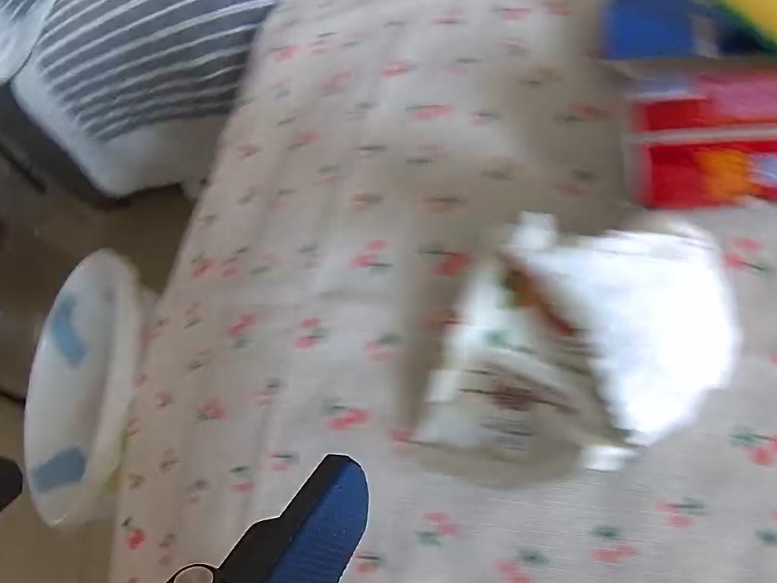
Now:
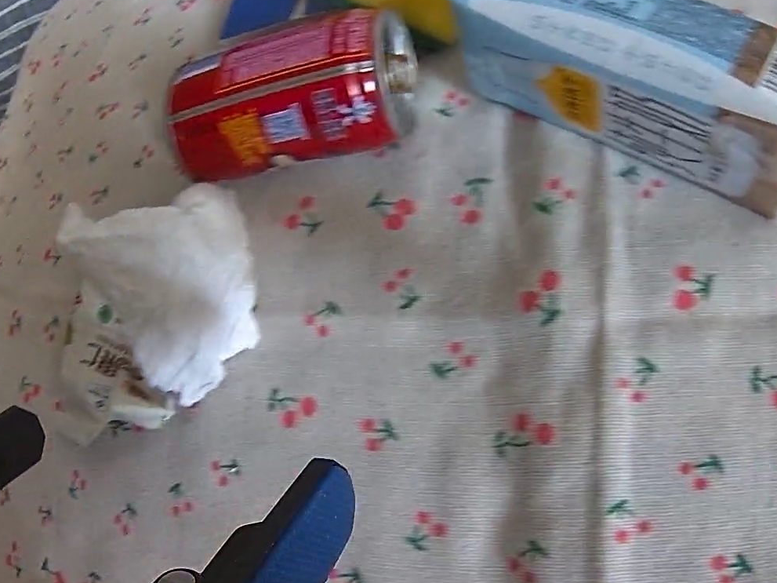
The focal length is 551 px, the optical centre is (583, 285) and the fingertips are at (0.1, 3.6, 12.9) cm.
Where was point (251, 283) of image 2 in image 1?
[736, 320]
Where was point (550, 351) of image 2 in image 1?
out of view
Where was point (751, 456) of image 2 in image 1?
out of view
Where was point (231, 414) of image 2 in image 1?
[688, 452]
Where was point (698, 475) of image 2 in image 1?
out of view
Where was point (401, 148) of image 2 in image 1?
out of view
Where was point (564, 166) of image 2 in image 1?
out of view
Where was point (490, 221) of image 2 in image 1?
out of view
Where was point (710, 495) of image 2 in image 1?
out of view
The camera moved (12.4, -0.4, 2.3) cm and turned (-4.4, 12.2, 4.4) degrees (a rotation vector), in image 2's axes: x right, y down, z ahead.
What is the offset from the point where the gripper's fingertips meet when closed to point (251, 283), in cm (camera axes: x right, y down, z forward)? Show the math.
Same point in image 1: (736, 320)
Lens distortion: too large to triangulate
Depth by eye ~ 16.3 cm
Right of the camera ~ -11.2 cm
Down from the camera ~ -0.1 cm
Offset = (right, down, depth) - fingertips = (-11.2, -0.1, 16.3) - (0.1, 3.6, 12.9) = (-11.3, -3.7, 3.4) cm
Between the fingers? no
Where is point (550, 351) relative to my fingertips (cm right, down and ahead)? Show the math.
Same point in image 1: out of view, so can't triangulate
Depth by eye ~ 16.5 cm
Right of the camera = (x - centre x) * depth / focal length = (550 - 583) * 16.5 / 551 = -1.0 cm
Down from the camera = (y - centre y) * depth / focal length = (351 - 285) * 16.5 / 551 = 2.0 cm
Offset = (right, down, depth) - fingertips = (-1.0, 2.0, 16.5) - (0.1, 3.6, 12.9) = (-1.1, -1.6, 3.6) cm
Between the fingers? no
